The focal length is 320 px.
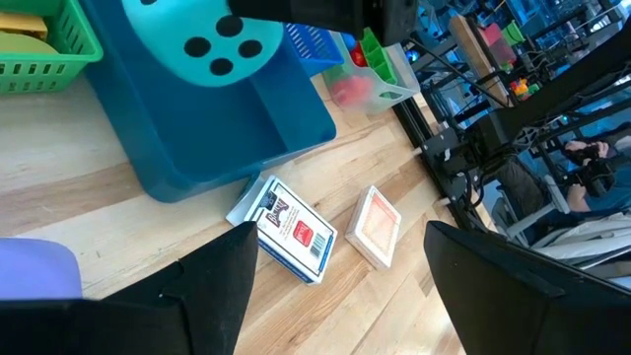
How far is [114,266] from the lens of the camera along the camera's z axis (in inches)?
8.37

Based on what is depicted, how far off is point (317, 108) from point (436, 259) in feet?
0.88

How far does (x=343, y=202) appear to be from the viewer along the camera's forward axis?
0.40m

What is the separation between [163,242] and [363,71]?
335 millimetres

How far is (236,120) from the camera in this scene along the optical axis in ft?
1.11

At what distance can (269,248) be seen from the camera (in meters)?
0.28

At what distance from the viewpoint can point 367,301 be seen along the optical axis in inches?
14.28

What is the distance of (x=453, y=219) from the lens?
606mm

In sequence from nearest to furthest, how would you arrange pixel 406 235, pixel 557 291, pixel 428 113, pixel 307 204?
pixel 557 291
pixel 307 204
pixel 406 235
pixel 428 113

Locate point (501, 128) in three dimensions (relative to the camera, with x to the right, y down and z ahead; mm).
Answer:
(299, -84, 516)

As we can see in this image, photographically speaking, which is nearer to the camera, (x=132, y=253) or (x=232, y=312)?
(x=232, y=312)

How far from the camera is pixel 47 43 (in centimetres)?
22.8

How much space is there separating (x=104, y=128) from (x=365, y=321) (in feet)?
1.01

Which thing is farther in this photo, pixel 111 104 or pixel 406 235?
pixel 406 235

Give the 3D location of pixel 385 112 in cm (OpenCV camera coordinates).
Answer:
(12.7, -12.6, 59.4)

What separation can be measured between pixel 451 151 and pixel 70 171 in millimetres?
581

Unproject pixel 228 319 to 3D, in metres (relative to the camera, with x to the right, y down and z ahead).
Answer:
(-0.022, 0.034, 0.079)

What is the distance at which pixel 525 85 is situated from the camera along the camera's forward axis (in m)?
1.81

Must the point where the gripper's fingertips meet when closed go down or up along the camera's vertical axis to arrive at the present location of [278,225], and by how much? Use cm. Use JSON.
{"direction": "down", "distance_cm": 2.2}

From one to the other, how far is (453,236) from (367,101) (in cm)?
42.1

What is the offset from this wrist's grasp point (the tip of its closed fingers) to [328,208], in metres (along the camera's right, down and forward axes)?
(0.003, 0.014, 0.271)

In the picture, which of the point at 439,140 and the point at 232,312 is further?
the point at 439,140

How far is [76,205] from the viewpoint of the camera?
212 millimetres

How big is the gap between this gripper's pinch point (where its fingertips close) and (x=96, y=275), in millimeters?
184

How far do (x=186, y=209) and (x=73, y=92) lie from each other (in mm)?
122

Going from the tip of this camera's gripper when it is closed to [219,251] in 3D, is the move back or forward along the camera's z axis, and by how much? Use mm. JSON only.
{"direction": "back", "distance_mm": 31}

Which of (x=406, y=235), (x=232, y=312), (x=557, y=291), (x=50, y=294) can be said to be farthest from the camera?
(x=406, y=235)
